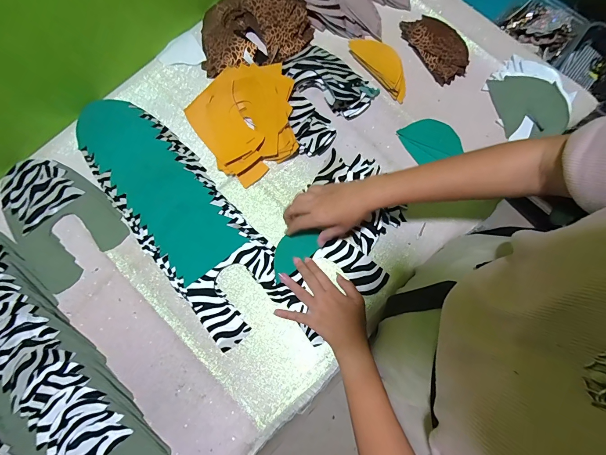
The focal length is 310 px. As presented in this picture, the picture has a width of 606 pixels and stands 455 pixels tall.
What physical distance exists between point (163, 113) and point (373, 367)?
536 mm

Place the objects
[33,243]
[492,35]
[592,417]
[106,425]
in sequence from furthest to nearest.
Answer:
[492,35] > [33,243] > [106,425] > [592,417]

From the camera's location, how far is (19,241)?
1.664 ft

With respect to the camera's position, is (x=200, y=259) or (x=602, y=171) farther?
(x=200, y=259)

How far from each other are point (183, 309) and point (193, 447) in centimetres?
19.3

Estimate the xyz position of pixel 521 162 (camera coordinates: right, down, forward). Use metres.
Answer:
(0.232, -0.069, 0.329)

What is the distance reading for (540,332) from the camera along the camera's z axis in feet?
0.657

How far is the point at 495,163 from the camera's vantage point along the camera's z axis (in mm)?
342

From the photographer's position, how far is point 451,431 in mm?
216

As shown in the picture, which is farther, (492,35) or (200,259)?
(492,35)

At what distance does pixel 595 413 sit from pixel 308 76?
0.530 m

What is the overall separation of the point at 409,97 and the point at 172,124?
1.386 feet

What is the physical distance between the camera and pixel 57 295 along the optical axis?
490 mm

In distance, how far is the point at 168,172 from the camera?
517mm

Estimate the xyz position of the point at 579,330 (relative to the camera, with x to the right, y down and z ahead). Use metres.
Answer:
(0.167, 0.062, 0.186)

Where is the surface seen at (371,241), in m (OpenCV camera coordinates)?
(0.110, 0.023, 0.497)

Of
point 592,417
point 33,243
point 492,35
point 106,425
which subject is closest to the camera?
point 592,417

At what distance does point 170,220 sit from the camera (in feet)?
1.647

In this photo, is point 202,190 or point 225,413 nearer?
point 225,413

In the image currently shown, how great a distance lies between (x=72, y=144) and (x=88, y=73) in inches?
4.90

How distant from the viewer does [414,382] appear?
33.4cm

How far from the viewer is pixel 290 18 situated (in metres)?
0.555

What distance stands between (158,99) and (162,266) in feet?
0.993
